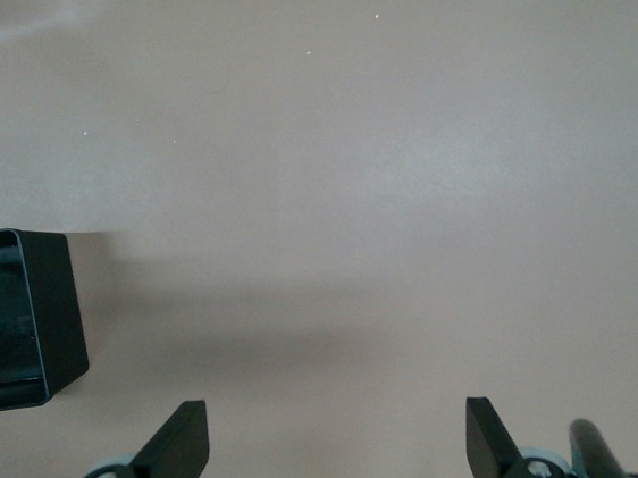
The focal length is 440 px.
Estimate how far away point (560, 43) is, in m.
0.64
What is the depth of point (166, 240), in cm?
67.7
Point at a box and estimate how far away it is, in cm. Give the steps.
Pixel: (39, 319)
Opposite edges: (44, 233), (44, 403)
Size in the image = 403 - 233 = 170 px
Physical size ≈ 24.0 cm
Distance = focal length * physical size / size in the image = 440 * 24.0 / 170 = 62.1 cm
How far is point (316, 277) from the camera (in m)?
0.67
